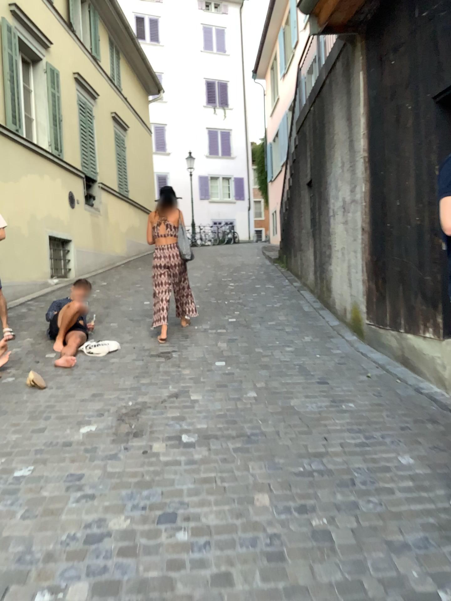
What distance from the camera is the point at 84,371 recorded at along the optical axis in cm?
432

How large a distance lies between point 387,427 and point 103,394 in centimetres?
203

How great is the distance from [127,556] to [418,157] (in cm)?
331

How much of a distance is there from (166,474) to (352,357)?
8.46 feet

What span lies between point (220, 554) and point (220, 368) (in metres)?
2.43

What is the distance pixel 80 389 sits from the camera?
3865 mm

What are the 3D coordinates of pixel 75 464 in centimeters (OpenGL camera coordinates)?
(-80, -92, -271)

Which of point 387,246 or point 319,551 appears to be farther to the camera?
point 387,246

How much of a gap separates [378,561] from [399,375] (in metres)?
2.41

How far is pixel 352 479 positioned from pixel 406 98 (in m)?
2.93

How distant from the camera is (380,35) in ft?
14.6

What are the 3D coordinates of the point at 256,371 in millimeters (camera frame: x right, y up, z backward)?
(271, -663, -4336)

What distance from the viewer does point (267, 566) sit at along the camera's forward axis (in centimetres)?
193

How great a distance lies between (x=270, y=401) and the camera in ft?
11.9

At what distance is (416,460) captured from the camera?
2.75 metres

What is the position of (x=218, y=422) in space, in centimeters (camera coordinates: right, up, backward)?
(-4, -84, -327)

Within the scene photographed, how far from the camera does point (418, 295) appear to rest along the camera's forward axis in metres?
4.00

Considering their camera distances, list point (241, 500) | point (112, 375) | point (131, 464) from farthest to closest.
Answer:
point (112, 375) → point (131, 464) → point (241, 500)

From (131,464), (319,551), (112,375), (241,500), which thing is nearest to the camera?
(319,551)

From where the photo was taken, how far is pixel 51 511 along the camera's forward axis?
2.27 m

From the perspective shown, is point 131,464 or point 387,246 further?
point 387,246

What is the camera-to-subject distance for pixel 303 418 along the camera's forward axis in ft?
11.0
